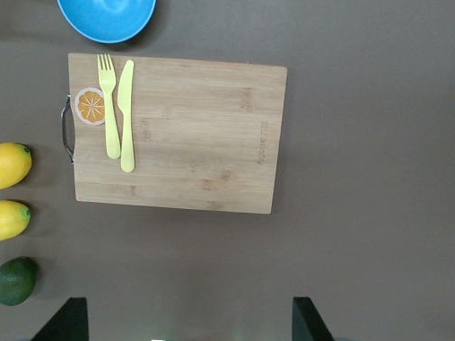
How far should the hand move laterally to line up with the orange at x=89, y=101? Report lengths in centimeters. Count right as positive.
-17.9
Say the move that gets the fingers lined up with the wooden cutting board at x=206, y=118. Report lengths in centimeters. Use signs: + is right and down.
(0.0, -11.5)
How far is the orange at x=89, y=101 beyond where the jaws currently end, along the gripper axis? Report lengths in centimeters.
37.7
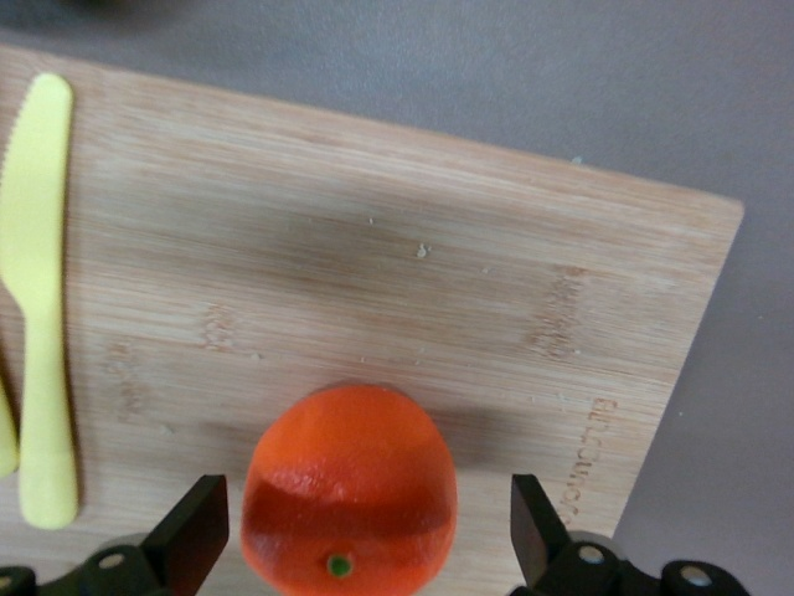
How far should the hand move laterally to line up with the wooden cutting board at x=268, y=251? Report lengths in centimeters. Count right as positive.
-3.6
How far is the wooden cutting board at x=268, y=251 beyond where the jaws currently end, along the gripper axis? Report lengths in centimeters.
1.0
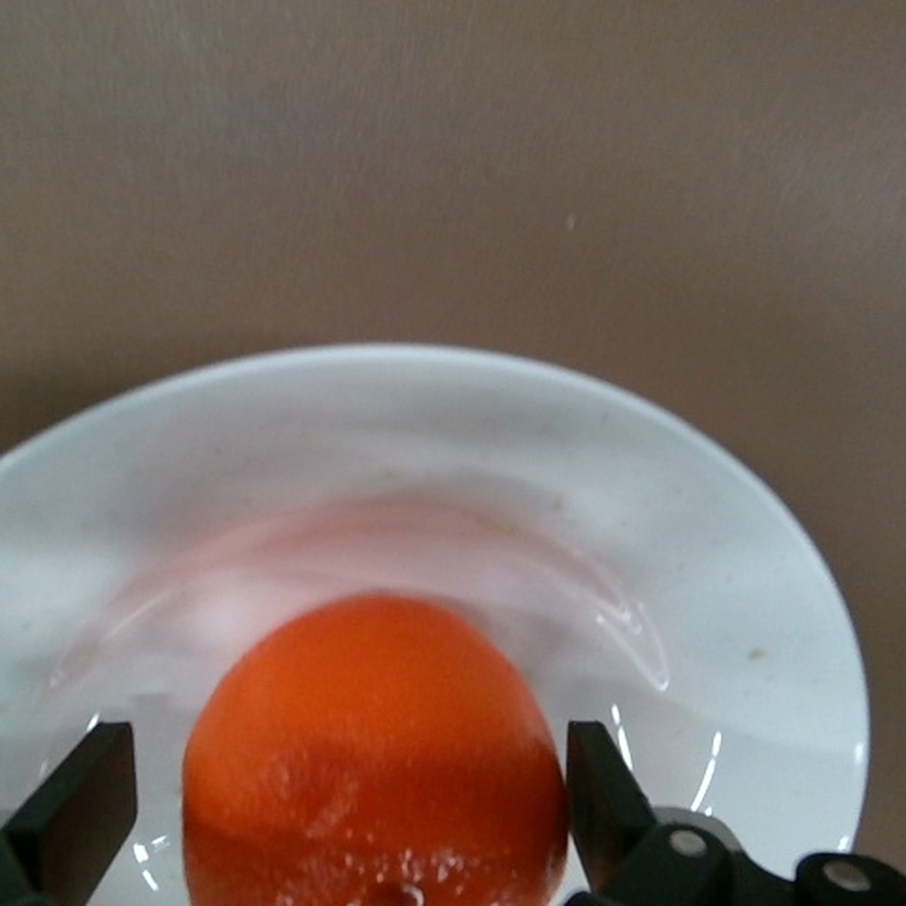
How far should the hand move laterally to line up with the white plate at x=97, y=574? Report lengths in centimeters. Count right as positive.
-4.6
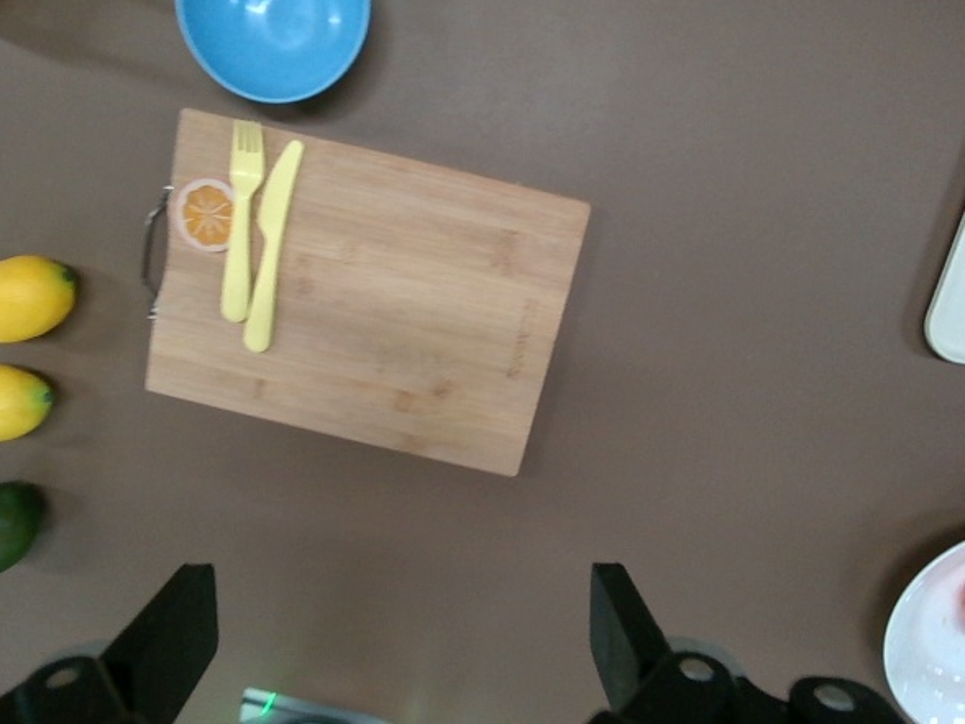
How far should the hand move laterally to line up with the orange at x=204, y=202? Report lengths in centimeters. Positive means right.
-18.0
